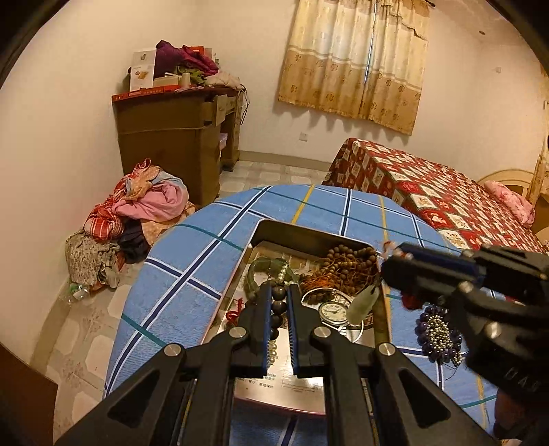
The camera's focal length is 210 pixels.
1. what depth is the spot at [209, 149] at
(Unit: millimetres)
1089 millimeters
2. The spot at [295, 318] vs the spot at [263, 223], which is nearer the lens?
The spot at [295, 318]
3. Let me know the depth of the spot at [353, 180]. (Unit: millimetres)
1109 millimeters
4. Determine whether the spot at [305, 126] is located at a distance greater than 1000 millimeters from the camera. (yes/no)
Yes
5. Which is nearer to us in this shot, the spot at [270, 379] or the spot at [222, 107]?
The spot at [270, 379]
